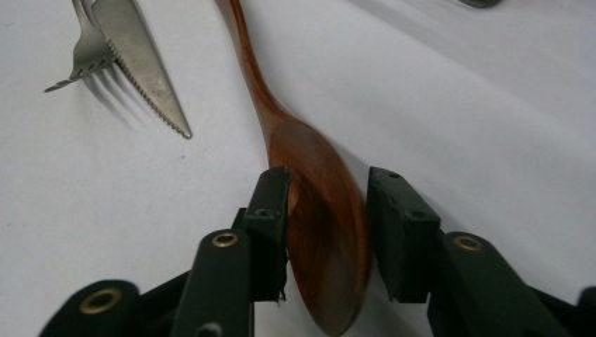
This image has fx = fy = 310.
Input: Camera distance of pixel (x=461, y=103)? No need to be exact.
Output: 0.12 meters
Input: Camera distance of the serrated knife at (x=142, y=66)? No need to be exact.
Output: 0.14 meters
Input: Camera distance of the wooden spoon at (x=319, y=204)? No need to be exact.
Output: 0.09 meters
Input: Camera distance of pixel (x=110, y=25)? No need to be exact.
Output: 0.16 meters
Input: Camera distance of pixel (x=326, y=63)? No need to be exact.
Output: 0.14 meters
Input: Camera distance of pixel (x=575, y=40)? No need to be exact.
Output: 0.12 meters
